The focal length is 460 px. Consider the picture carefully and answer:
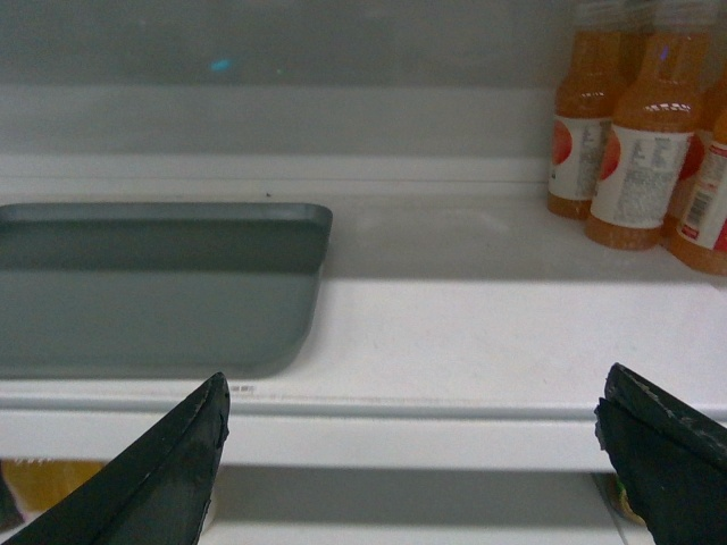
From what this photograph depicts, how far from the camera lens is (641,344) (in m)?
0.305

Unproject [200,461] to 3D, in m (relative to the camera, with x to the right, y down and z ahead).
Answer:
(-0.032, 0.034, 0.084)

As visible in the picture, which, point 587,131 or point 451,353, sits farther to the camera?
point 587,131

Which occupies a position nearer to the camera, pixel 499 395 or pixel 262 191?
pixel 499 395

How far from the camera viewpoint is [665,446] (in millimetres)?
79

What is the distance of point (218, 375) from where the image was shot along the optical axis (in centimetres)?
10.1

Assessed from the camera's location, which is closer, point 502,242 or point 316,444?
point 316,444

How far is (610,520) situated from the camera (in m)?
0.508

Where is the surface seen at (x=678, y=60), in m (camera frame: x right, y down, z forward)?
(0.248, -0.178, 0.364)

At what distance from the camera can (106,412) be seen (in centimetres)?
25.5

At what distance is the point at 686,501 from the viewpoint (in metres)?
0.075

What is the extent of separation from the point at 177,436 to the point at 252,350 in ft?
0.717

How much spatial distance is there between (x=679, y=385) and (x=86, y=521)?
30.8 cm

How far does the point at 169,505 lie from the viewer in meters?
0.074

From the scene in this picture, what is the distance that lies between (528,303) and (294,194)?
0.320m

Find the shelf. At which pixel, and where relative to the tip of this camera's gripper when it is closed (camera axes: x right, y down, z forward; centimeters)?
(454,329), offset (4.9, 1.1, 21.7)

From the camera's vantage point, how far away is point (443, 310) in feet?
1.112

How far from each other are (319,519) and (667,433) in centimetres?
50.5
